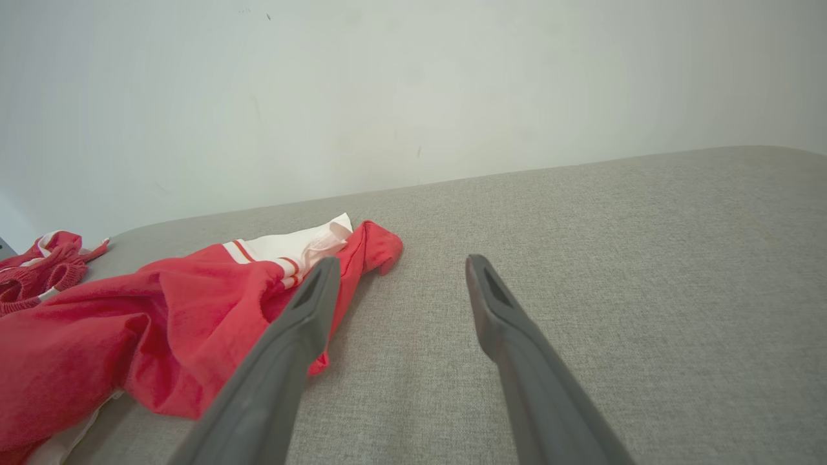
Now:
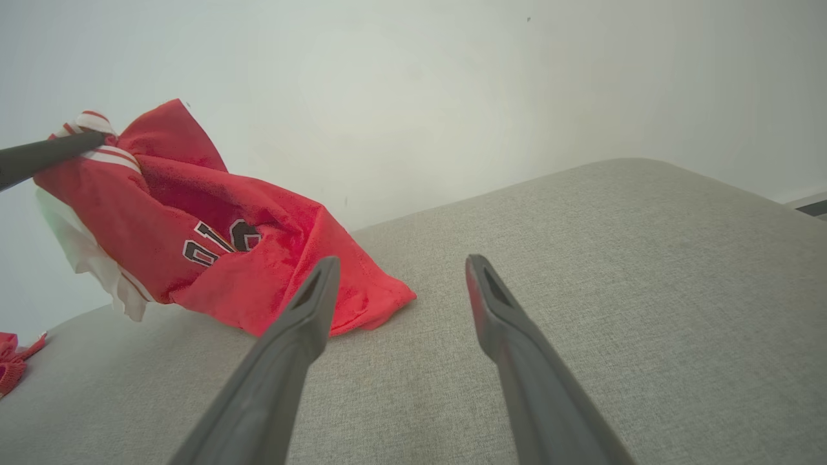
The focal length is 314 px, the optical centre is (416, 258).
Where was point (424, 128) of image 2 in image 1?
[530, 73]
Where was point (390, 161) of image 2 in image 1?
[480, 109]
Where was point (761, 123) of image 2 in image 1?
out of view
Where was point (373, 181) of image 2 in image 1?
[456, 130]
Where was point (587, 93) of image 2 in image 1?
[741, 58]
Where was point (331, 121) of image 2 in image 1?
[423, 52]
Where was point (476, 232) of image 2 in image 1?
[598, 204]
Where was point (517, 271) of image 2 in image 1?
[665, 263]
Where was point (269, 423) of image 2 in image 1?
on the gripper
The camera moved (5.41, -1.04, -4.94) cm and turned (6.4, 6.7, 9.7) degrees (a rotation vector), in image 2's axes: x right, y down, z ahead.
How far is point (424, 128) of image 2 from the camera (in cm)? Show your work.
In image 1: (530, 73)
Lens distortion: small
With the camera's turn undone = (530, 73) rotated by (-6.4, -6.7, -9.7) degrees = (458, 110)
Disparity in x = 458 - 424 = 34 px
Pixels from centre = 458 - 416 = 42 px
Depth = (focal length * move right - pixels from centre * move ahead) / disparity = (314 * 5.41 - 42 * (-4.94)) / 34 = (1698.74 - (-207.48)) / 34 = 1906.22 / 34 = 56.1 cm
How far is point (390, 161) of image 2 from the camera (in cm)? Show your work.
In image 1: (480, 109)
Lens distortion: small
With the camera's turn undone = (480, 109) rotated by (-6.4, -6.7, -9.7) degrees = (419, 146)
Disparity in x = 419 - 390 = 29 px
Pixels from centre = 419 - 416 = 3 px
Depth = (focal length * move right - pixels from centre * move ahead) / disparity = (314 * 5.41 - 3 * (-4.94)) / 29 = (1698.74 - (-14.82)) / 29 = 1713.56 / 29 = 59.1 cm
